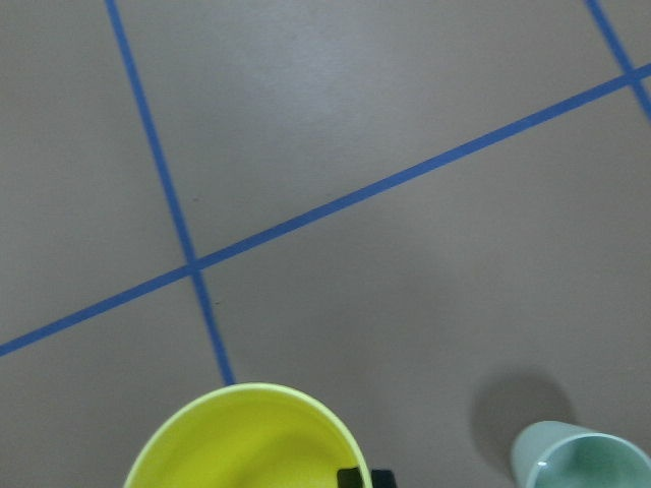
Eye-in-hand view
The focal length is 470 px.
Operator: What distance separates the spot at <206, 201> from the camera, in cm? No need to be exact.
Robot: 42 centimeters
Operator: What's the depth to the spot at <93, 95>, in cm? No need to be exact.
Robot: 46 centimeters
Operator: What distance separates the spot at <242, 132> from the camera, in cm? No need to be exact.
Robot: 43 centimeters
Operator: the camera and the spot at <579, 469> less than 20 centimeters apart?
Robot: no
Operator: Estimate how far the spot at <206, 201> lies from the spot at <566, 163> in the physical scene. Answer in cm. No need to be exact.
Robot: 31 centimeters
Operator: Estimate depth: the spot at <500, 366>. Answer in cm. No need to be exact.
Robot: 37 centimeters
Operator: how far is it the spot at <378, 17> to the spot at <500, 366>
Answer in cm. No need to be exact.
Robot: 32 centimeters
Operator: Need depth of the spot at <378, 17> from the camera. Answer in cm. No need to be exact.
Robot: 42 centimeters
